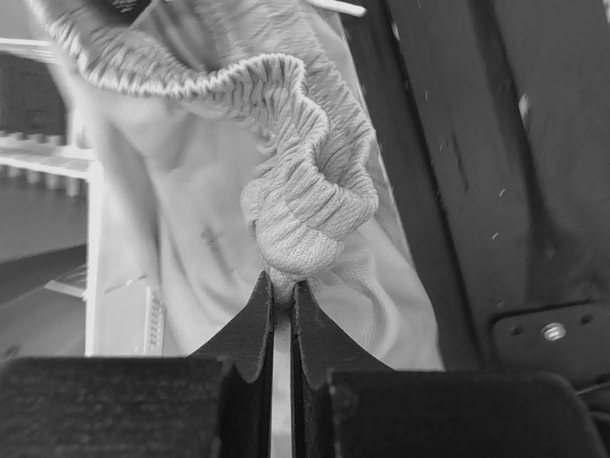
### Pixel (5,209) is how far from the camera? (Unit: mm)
295 millimeters or so.

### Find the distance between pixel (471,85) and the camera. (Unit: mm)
Looks like 274 millimeters.

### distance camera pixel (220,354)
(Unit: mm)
Roughly 80 millimeters.

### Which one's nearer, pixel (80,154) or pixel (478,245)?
Pixel (478,245) is the nearer one.

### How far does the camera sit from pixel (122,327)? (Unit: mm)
Close to 309 millimeters.

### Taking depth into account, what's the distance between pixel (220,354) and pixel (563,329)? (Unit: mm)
My estimate is 273 millimeters.

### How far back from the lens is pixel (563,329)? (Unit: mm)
I'd estimate 275 millimeters.

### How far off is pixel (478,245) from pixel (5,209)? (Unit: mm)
Around 342 millimeters, point to point.

